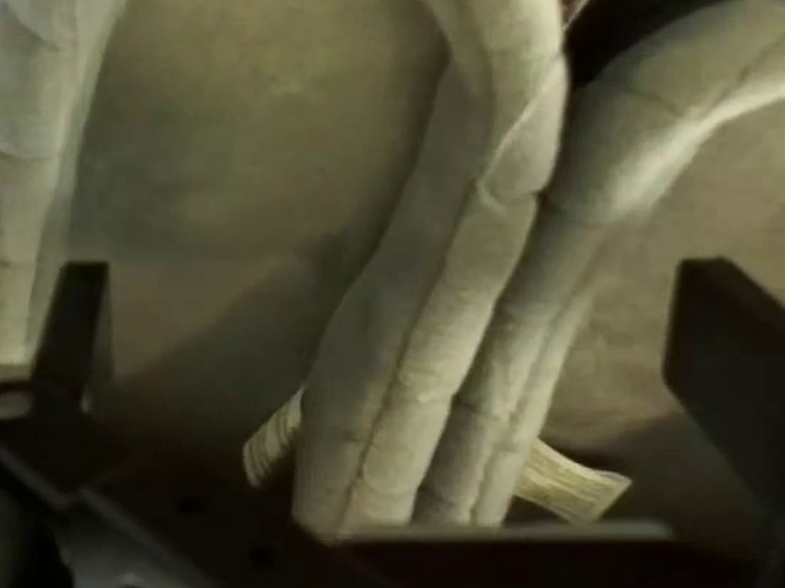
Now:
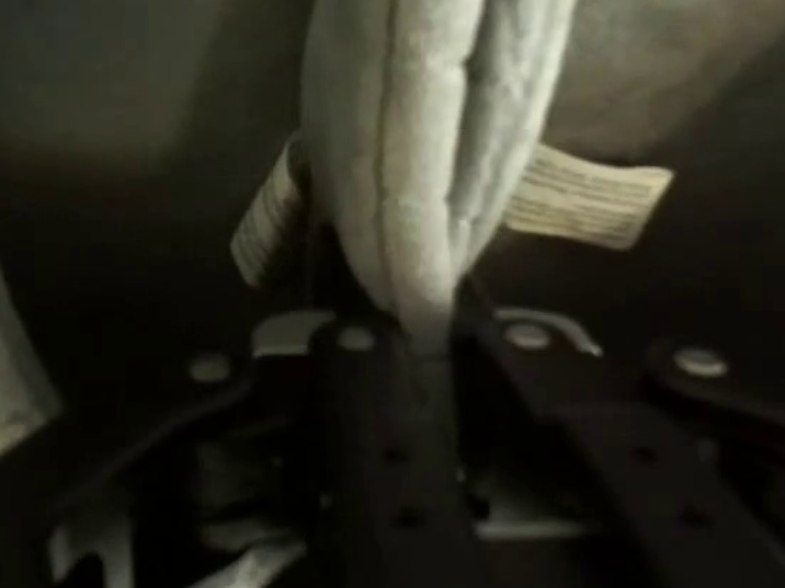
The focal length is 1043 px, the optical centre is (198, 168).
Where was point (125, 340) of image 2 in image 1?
out of view
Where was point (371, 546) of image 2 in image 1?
on the gripper
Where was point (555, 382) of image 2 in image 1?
on the gripper
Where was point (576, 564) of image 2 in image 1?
on the gripper
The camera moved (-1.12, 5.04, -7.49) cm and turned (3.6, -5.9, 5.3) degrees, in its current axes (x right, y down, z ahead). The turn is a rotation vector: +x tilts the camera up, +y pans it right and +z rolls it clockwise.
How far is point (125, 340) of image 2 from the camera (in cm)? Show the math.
In image 1: out of view, so can't triangulate
Depth ≈ 17.4 cm
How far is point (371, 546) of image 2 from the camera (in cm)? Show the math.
In image 1: it moves with the camera, so can't triangulate
Depth ≈ 8.5 cm
